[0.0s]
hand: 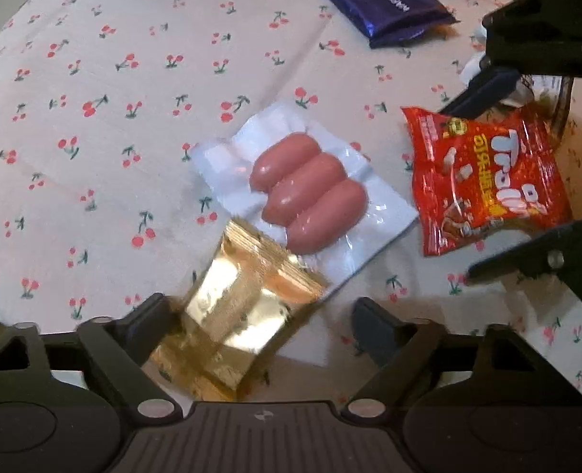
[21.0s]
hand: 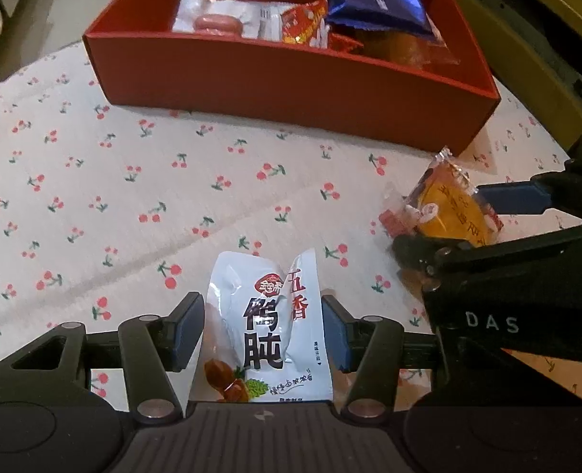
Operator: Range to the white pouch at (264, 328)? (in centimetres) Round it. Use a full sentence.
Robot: The distance between the lens and the white pouch at (264, 328) is 14 centimeters.
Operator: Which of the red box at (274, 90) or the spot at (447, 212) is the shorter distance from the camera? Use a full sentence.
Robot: Measured from the camera, the closer of the red box at (274, 90) and the spot at (447, 212) is the spot at (447, 212).
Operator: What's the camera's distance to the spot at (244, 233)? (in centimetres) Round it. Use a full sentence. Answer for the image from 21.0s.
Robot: The camera sees the spot at (244, 233) at a depth of 21 centimeters.
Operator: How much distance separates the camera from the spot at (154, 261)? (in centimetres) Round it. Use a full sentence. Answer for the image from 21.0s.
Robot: Measured from the camera, the spot at (154, 261) is 19 centimeters away.
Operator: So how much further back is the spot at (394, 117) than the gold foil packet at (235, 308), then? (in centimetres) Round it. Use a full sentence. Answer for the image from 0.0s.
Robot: Behind the gold foil packet at (235, 308), at a greater camera distance, sits the spot at (394, 117), by 4 centimeters.
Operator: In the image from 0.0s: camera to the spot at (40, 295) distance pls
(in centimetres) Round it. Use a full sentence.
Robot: The depth of the spot at (40, 295) is 15 centimeters.
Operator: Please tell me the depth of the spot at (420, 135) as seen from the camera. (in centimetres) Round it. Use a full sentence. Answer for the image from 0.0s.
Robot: In camera coordinates, the spot at (420, 135) has a depth of 17 centimeters.
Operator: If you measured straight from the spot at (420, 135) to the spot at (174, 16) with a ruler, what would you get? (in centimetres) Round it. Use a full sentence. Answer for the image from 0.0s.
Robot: The distance of the spot at (420, 135) from the spot at (174, 16) is about 17 centimeters.
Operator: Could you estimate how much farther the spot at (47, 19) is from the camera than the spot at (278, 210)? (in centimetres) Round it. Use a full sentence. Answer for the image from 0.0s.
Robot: The front-to-back separation from the spot at (278, 210) back to the spot at (47, 19) is 3 centimeters.
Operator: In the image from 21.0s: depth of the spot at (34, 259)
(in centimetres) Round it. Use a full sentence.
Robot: The z-distance from the camera to the spot at (34, 259) is 18 centimeters.
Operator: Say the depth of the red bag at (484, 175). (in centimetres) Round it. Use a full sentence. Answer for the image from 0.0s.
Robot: As far as I can tell, the red bag at (484, 175) is 16 centimeters from the camera.
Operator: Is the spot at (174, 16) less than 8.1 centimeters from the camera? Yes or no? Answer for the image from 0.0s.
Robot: no
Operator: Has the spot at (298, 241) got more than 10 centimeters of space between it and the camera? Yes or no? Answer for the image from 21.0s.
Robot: yes
